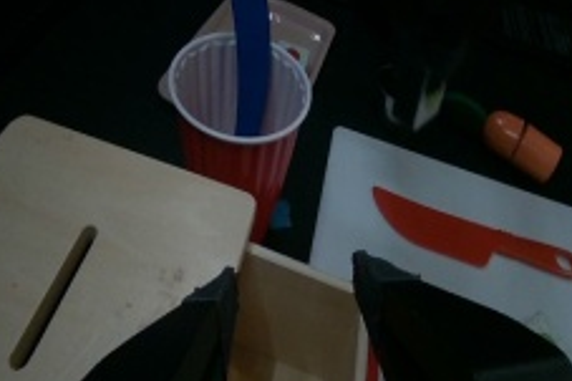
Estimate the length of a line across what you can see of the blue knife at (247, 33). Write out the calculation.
Actual size: about 2.2 cm
Edges: (234, 34), (267, 32)
Size in pixels = sqrt((267 - 234)^2 + (34 - 32)^2) = 33 px
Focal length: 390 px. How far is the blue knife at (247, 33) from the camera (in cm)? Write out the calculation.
Distance = focal length * actual size / size in pixels = 390 * 2.2 / 33 = 26.0 cm
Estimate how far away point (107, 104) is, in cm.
36.1
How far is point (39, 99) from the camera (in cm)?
35.5
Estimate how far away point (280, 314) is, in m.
0.215
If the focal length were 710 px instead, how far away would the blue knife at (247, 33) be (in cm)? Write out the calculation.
Distance = focal length * actual size / size in pixels = 710 * 2.2 / 33 = 47.3 cm
